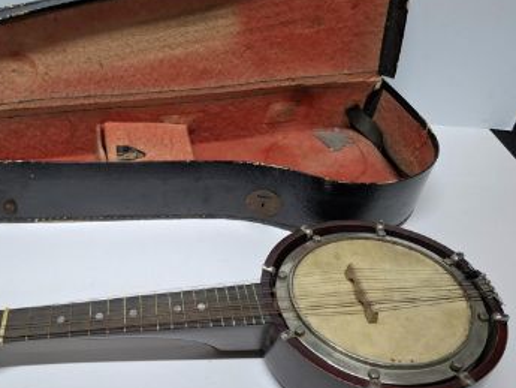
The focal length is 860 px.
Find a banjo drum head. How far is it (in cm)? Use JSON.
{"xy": [382, 307], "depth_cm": 76.6}
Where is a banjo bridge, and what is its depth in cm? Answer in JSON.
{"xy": [361, 294], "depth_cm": 76.9}
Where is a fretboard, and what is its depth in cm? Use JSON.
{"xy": [139, 315], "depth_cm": 77.0}
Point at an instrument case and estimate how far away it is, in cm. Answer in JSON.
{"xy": [181, 99], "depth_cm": 100.4}
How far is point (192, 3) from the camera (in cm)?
92.4
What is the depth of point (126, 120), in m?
1.01
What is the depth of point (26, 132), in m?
0.99
